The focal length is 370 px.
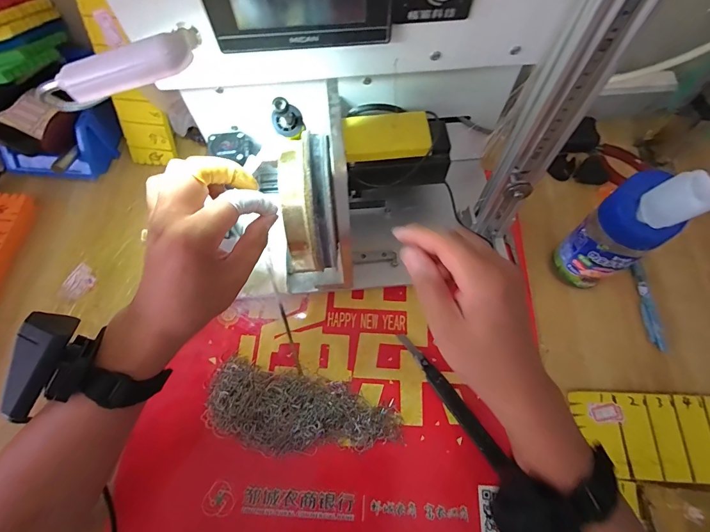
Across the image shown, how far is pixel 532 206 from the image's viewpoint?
522mm

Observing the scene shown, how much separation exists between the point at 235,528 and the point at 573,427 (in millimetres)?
395

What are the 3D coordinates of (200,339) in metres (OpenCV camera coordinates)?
(-0.183, 0.087, 0.438)

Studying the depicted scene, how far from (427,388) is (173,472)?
1.001ft

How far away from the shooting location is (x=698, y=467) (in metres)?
0.36

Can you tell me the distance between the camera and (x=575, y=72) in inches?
9.86

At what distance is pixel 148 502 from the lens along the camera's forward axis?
1.342ft

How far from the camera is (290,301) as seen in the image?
45.0 cm

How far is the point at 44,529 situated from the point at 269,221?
0.961ft

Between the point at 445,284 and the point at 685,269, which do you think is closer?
the point at 445,284

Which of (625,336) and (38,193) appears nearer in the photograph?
(625,336)

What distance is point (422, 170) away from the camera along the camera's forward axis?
41.7cm

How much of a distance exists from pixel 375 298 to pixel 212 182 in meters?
0.24

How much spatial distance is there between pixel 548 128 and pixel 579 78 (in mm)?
42

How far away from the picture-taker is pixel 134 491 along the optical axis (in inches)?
15.85

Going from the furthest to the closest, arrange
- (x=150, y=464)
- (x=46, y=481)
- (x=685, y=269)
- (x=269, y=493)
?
(x=685, y=269)
(x=150, y=464)
(x=269, y=493)
(x=46, y=481)

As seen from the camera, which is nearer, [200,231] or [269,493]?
[200,231]

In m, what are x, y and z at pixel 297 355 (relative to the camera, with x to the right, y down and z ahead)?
(-0.066, 0.102, 0.424)

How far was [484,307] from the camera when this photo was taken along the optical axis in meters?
0.24

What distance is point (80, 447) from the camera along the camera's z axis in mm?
298

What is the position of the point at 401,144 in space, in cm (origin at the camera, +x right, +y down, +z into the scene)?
(4.5, -12.1, 36.8)

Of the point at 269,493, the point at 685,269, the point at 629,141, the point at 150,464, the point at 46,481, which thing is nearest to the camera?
the point at 46,481

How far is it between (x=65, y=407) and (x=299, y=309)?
231mm
